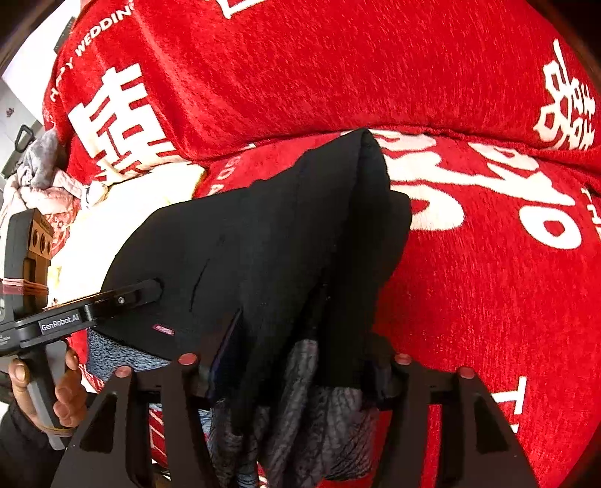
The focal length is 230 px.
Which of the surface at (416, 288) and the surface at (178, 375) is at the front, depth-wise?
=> the surface at (178, 375)
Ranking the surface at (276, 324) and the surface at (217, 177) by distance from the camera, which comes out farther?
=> the surface at (217, 177)
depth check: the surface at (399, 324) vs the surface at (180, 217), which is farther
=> the surface at (180, 217)
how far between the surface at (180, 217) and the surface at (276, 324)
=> 0.161 m
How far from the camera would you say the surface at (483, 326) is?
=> 0.126 m
